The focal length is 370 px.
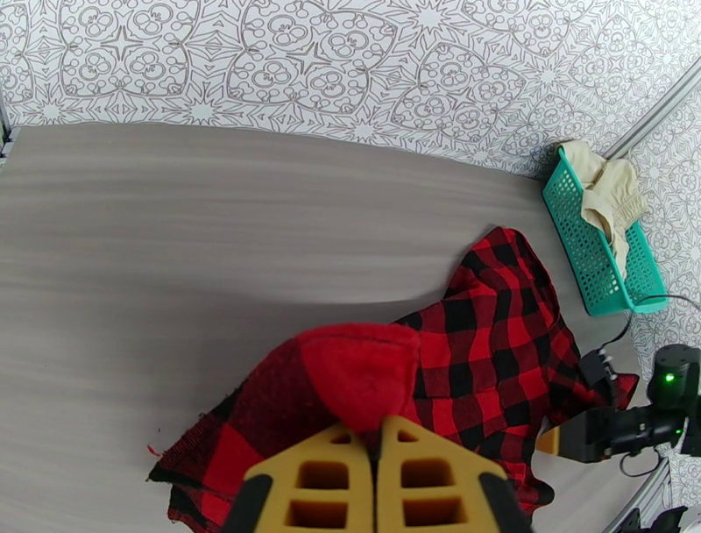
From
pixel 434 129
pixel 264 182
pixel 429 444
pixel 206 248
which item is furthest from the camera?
pixel 434 129

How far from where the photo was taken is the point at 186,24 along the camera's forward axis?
0.30m

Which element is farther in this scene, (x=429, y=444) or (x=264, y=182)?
(x=264, y=182)

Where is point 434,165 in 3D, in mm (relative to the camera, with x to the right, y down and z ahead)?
(121, -160, 608)

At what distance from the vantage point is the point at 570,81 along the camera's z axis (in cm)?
48.6

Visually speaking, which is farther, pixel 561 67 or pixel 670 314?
pixel 670 314

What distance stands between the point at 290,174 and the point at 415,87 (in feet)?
0.70

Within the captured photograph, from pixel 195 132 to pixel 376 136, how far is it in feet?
0.88

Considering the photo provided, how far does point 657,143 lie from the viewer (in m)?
0.59

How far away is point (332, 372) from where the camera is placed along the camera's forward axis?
0.09 metres

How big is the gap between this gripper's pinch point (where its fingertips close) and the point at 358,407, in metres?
0.02

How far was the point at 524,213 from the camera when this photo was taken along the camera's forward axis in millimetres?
670

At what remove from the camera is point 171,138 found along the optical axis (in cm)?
40.5

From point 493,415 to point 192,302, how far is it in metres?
0.36

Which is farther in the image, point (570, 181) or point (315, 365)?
point (570, 181)

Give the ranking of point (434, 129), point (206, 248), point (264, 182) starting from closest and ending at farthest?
1. point (206, 248)
2. point (264, 182)
3. point (434, 129)

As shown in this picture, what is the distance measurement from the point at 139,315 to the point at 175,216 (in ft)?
0.39

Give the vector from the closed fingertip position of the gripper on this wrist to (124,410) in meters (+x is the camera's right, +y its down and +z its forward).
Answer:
(-0.209, 0.083, 0.154)

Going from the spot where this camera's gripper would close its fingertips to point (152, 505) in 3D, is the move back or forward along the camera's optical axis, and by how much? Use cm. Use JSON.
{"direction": "forward", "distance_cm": 12.1}

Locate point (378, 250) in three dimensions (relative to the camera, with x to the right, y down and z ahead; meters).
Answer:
(0.020, -0.012, 0.459)

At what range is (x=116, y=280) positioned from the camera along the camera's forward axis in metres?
0.30

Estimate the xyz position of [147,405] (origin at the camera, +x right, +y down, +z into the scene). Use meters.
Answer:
(-0.187, 0.127, 0.257)

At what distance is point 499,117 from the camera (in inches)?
21.65

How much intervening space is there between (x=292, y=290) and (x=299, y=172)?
171mm

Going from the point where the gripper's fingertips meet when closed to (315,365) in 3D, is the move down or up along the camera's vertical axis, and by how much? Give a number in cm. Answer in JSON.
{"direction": "up", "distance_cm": 2.2}

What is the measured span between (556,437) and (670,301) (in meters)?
0.56

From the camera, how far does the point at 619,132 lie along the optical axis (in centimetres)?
63.2
